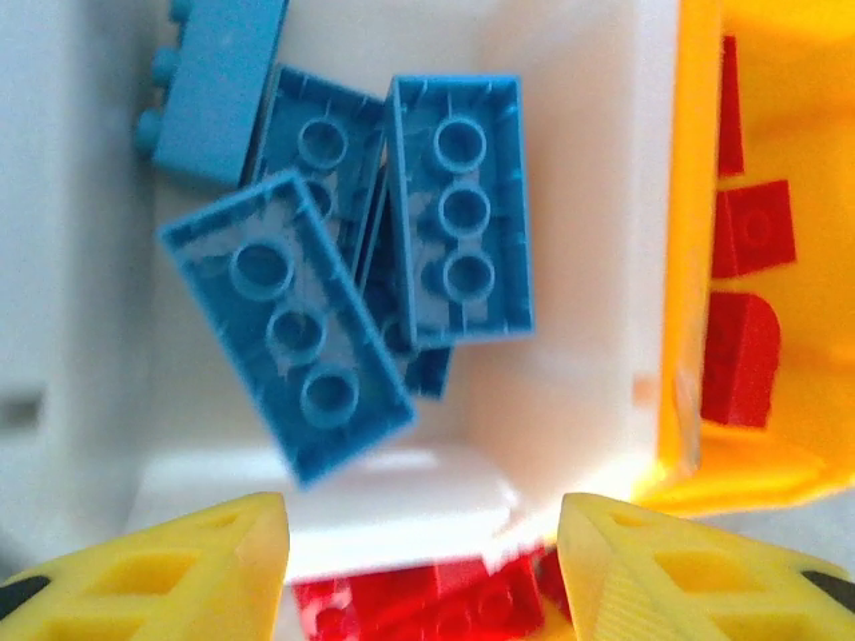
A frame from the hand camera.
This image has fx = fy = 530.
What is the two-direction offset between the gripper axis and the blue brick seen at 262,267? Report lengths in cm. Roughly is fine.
The gripper should go 4 cm left and 3 cm up.
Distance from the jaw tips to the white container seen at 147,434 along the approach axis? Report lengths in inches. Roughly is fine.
2 in forward.
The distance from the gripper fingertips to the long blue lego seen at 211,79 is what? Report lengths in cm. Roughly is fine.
Approximately 11 cm.
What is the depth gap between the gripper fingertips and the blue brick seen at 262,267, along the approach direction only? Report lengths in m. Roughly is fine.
0.04 m forward.
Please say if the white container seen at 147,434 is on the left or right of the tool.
The white container seen at 147,434? left.
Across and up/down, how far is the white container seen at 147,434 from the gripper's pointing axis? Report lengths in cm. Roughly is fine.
Move 8 cm left and 2 cm down.
